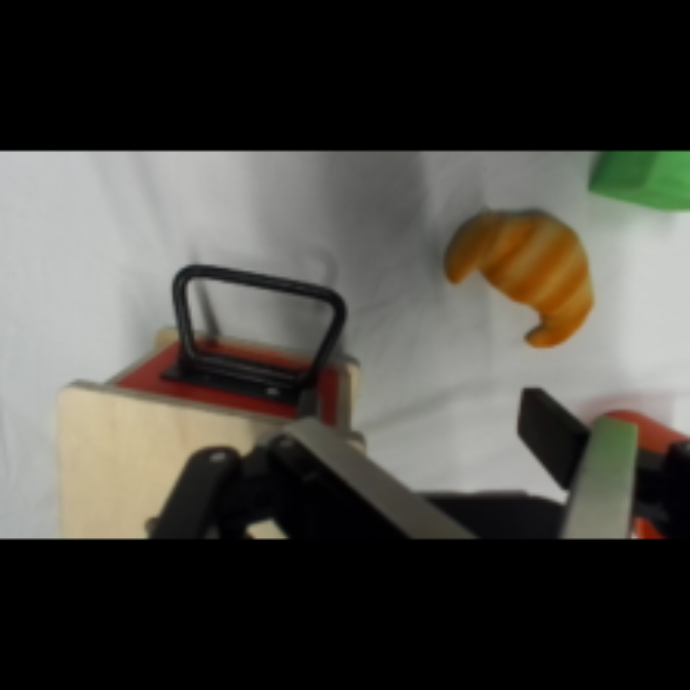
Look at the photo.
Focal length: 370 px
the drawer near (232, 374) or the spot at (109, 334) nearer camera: the drawer near (232, 374)
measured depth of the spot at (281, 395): 215 millimetres
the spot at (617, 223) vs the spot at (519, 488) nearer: the spot at (617, 223)
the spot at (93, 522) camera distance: 204 millimetres
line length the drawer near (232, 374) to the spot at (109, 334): 118 millimetres
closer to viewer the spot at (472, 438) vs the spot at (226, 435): the spot at (226, 435)
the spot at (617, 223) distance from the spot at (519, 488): 213 millimetres
